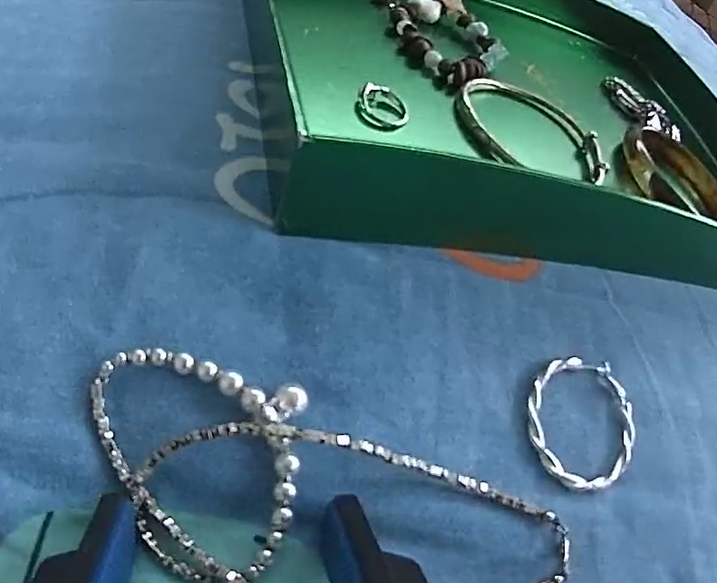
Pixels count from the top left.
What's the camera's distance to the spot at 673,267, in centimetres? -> About 19.7 centimetres from the camera.
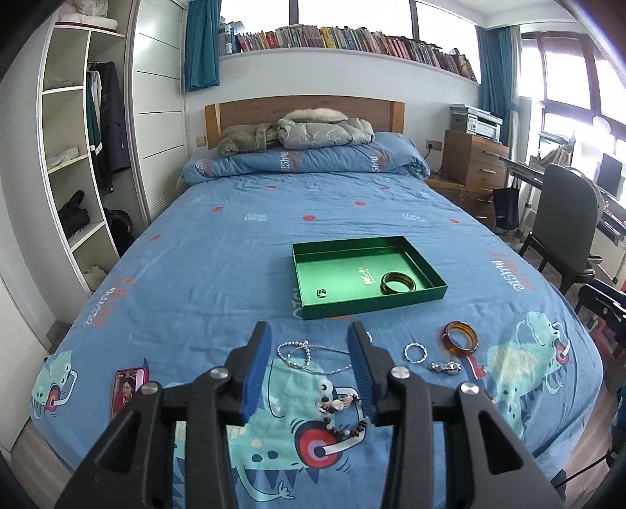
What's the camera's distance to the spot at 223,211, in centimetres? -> About 85.4 centimetres from the camera.
